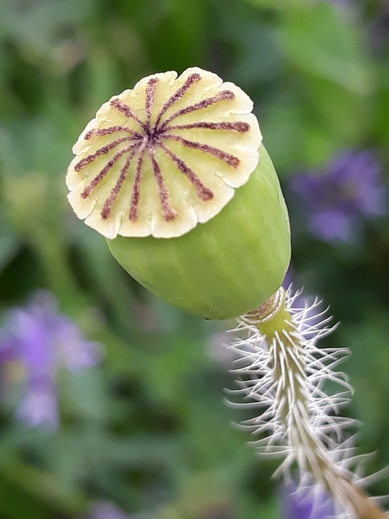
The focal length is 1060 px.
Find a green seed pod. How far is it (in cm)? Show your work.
Pixel: (185, 193)
Edge pixels: (125, 91), (251, 308)
Size in the image = √((251 − 125)² + (308 − 91)²) = 251 px
True size ≈ 1.5 cm
Distance = focal length × true size / size in the image = 1060 × 1.5 / 251 = 6.3 cm
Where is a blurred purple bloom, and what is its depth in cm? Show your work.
Pixel: (342, 195)
Edge pixels: (310, 225), (377, 163)
Size in the image = √((377 − 310)² + (225 − 163)²) = 91 px
True size ≈ 1.7 cm
Distance = focal length × true size / size in the image = 1060 × 1.7 / 91 = 19.8 cm
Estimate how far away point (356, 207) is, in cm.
19.0
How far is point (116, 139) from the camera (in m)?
0.066
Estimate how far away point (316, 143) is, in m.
0.196
